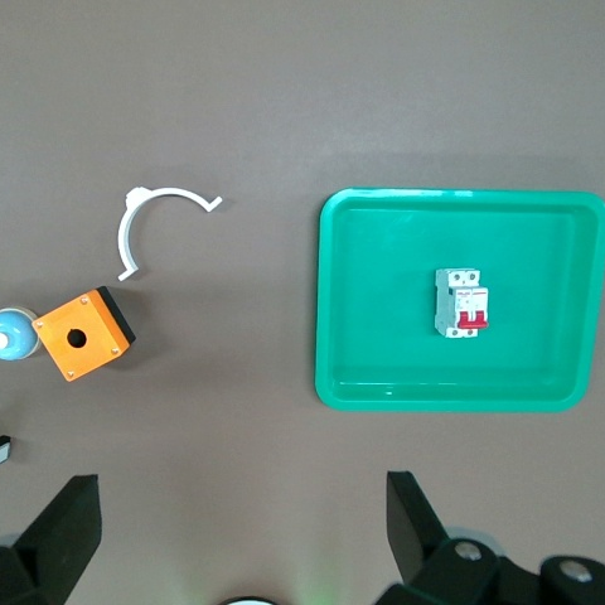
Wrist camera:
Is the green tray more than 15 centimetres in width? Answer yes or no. Yes
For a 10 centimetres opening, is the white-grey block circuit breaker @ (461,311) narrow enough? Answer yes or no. Yes
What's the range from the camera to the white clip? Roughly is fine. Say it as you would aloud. Fifty-five centimetres
